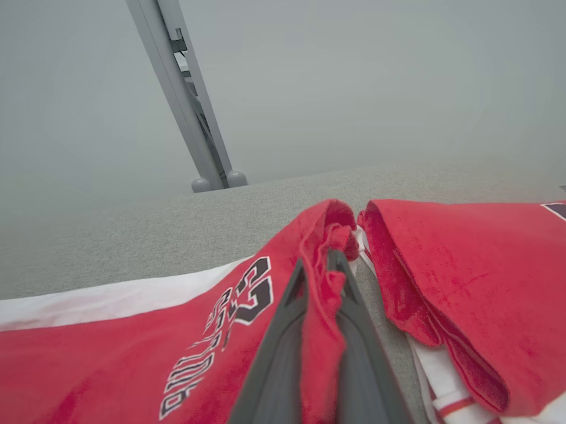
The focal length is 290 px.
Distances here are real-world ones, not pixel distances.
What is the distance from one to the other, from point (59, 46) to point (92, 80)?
63 millimetres

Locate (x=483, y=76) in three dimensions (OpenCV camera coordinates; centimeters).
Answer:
(37.4, -25.7, 51.9)

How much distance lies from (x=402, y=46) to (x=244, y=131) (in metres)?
0.324

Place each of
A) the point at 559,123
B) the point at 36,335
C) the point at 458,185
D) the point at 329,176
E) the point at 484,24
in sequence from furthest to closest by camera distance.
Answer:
the point at 559,123 → the point at 484,24 → the point at 329,176 → the point at 458,185 → the point at 36,335

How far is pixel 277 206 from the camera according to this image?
0.286m

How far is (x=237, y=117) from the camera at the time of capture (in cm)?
58.9

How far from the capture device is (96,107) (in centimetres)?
57.3

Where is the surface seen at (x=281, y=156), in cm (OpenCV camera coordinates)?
(-0.2, -11.8, 63.6)

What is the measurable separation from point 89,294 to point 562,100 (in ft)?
2.735

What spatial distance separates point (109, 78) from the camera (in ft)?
1.784

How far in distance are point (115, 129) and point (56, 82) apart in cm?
11.1

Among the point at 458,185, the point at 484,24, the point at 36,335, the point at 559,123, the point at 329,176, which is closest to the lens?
the point at 36,335

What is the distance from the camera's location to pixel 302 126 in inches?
23.36

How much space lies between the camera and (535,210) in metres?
0.174

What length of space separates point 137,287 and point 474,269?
23.0 centimetres

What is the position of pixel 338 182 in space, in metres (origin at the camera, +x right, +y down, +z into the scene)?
(0.058, -0.031, 0.304)

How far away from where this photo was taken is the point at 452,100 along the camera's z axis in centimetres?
54.9

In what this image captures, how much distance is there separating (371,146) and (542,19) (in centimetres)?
35.7

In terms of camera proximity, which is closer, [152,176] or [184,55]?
[184,55]

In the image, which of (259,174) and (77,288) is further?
(259,174)

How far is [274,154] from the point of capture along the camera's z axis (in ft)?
2.081

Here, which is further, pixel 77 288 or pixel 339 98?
pixel 339 98

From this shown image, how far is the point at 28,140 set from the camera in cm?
60.8
